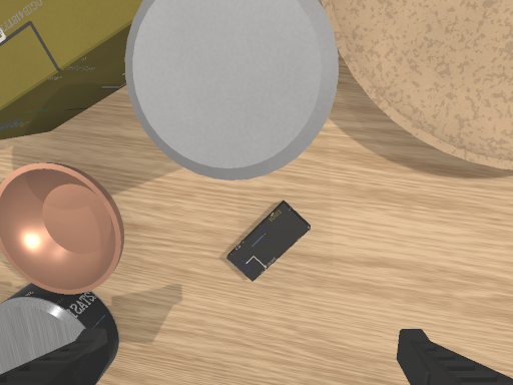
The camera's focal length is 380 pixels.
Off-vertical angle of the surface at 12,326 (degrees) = 90
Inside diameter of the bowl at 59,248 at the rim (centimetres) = 7.8
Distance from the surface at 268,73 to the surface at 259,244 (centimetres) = 16.0
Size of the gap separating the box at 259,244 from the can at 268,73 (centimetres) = 4.3
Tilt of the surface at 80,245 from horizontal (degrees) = 0
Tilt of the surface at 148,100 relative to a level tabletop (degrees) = 0
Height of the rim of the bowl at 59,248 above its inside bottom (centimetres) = 2.2
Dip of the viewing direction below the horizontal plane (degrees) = 72
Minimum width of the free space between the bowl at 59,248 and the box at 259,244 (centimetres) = 6.4
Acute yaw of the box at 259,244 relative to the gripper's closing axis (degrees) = 48
